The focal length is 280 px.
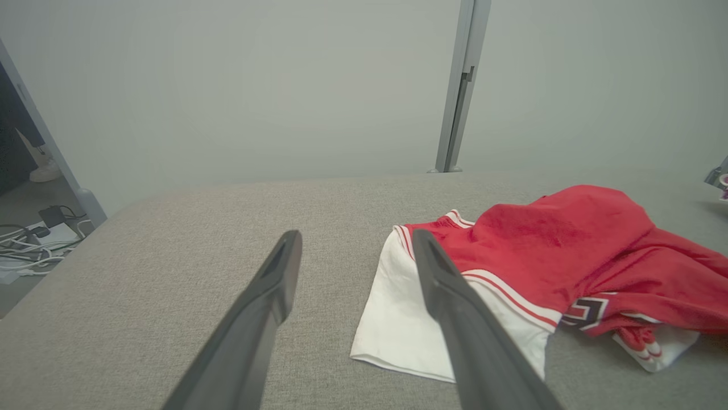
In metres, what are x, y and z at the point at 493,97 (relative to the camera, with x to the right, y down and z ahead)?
(0.337, -0.311, 0.712)

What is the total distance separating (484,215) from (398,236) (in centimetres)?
9.2

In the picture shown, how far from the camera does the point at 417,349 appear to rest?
0.697ft

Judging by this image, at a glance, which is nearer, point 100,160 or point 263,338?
point 263,338

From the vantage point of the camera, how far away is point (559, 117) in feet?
2.47

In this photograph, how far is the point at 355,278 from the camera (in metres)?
0.27

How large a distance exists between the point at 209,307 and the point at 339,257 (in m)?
0.13

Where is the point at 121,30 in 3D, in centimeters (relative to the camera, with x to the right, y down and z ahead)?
(-49.9, -38.8, 54.7)

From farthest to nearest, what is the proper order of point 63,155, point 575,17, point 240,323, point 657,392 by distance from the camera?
point 63,155
point 575,17
point 657,392
point 240,323

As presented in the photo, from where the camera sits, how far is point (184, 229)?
1.164ft

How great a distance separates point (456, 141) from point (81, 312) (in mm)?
799

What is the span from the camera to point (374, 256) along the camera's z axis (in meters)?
0.30

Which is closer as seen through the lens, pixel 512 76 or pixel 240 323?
pixel 240 323

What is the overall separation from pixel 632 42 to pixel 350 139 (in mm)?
751

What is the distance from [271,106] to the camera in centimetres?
66.6

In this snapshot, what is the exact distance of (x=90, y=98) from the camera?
0.61 m

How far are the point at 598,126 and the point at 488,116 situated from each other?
0.35 meters

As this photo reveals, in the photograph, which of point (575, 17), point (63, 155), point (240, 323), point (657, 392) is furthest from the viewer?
point (63, 155)

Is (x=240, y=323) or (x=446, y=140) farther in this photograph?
(x=446, y=140)

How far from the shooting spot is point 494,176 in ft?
1.54

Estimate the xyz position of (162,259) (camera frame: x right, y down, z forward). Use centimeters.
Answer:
(-22.3, 4.6, 30.6)

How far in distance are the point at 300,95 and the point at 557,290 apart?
2.106 ft

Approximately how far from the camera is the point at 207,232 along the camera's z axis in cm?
34.5
